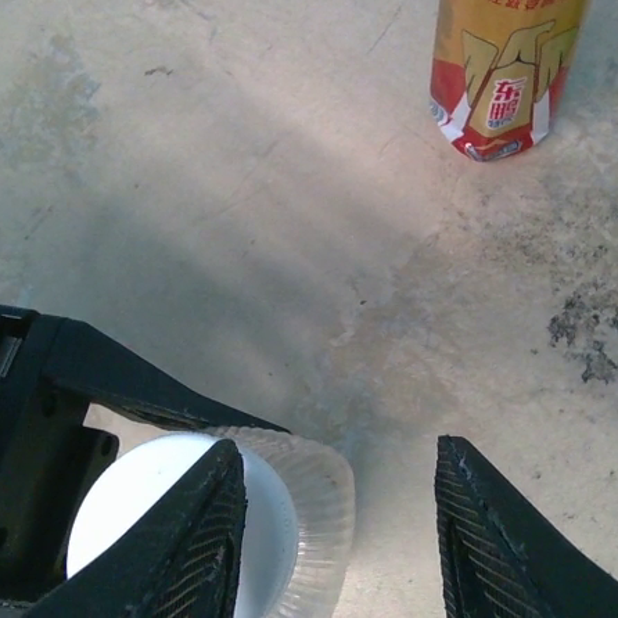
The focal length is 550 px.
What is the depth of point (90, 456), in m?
0.198
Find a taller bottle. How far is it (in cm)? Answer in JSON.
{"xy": [513, 7], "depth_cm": 22.6}
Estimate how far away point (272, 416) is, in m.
0.306
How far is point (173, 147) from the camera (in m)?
0.376
